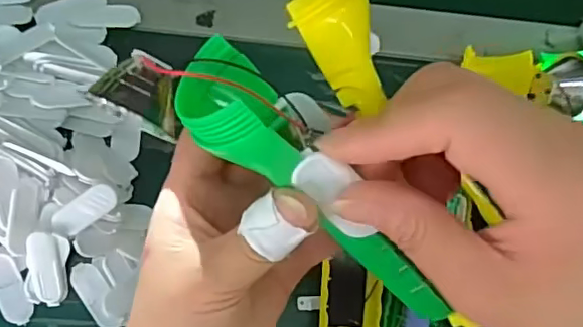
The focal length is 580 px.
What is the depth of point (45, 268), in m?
0.38
